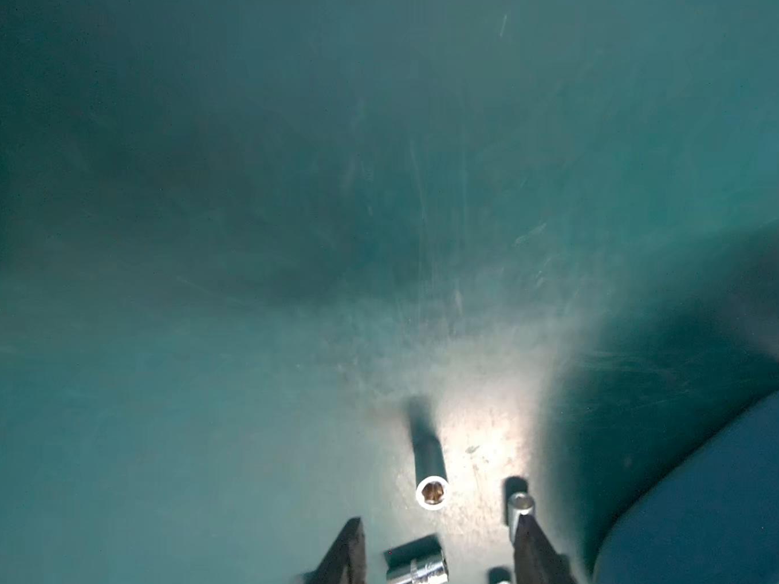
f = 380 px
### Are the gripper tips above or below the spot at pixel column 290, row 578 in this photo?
Above

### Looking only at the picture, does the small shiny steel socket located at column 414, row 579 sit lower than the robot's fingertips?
Yes

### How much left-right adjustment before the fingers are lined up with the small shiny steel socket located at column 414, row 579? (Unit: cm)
Left by 1.2 centimeters

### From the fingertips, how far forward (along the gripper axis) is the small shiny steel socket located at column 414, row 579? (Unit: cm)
3.2 centimeters

